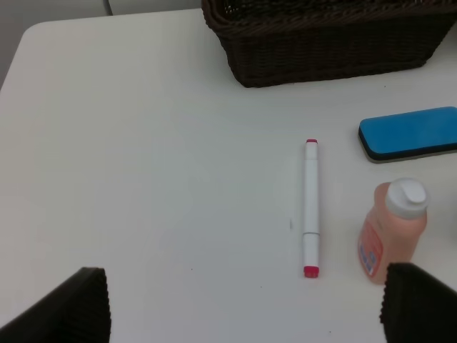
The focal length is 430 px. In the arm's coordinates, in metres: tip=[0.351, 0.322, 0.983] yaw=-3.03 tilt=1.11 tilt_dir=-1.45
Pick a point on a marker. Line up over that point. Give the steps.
Marker: at (310, 207)
Where the gripper would land: below the picture
Offset right in the picture ≈ 0.067 m
Offset up in the picture ≈ 0.183 m
Picture right, in the arm's axes = (cos(yaw), sin(yaw)) = (cos(-3.03), sin(-3.03)) = (-0.994, -0.111)
Picture up, in the arm's axes = (-sin(yaw), cos(yaw)) = (0.111, -0.994)
Move = offset right × picture right + offset up × picture up = 0.067 × (-0.994, -0.111) + 0.183 × (0.111, -0.994) = (-0.046, -0.189) m
Target = tip + move = (0.351, 0.322) + (-0.046, -0.189) = (0.305, 0.133) m
Distance to move = √((-0.046)² + (-0.189)²) = 0.195 m
Lined up already (within 0.02 m)? 0.195 ≥ 0.02, so no
